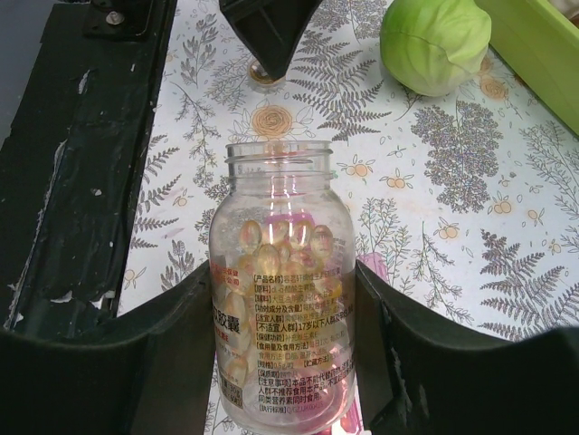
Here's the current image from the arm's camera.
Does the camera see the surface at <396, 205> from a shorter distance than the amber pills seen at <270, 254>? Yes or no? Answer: no
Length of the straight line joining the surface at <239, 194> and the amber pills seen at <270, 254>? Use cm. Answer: 2.1
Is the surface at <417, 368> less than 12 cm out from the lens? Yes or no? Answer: yes
